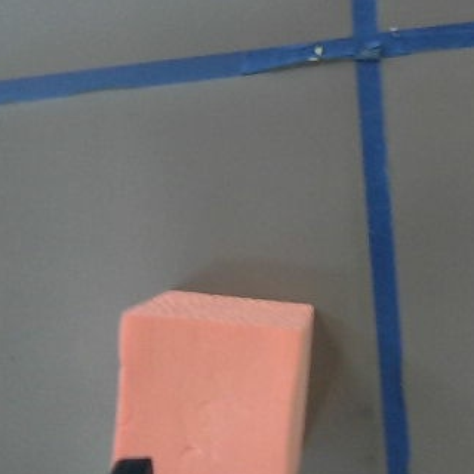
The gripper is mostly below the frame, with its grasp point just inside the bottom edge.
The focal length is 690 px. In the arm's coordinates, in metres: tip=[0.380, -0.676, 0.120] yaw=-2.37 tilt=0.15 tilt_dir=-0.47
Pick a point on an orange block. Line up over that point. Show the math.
Orange block: at (214, 366)
Going straight down, the gripper lands at: (355, 379)
Offset right in the image ≈ -0.045 m
Offset up in the image ≈ 0.016 m
Image right, in the arm's axes = (cos(yaw), sin(yaw)) = (cos(-2.37), sin(-2.37)) = (-0.717, -0.697)
Image up, in the arm's axes = (-sin(yaw), cos(yaw)) = (0.697, -0.717)
Move = offset right * image right + offset up * image up = -0.045 * (-0.717, -0.697) + 0.016 * (0.697, -0.717) = (0.043, 0.020) m
Goal = tip + move = (0.380, -0.676) + (0.043, 0.020) = (0.423, -0.656) m
Distance to move = sqrt(0.043^2 + 0.020^2) = 0.047 m
Already lined up (within 0.02 m)? 0.047 >= 0.02, so no
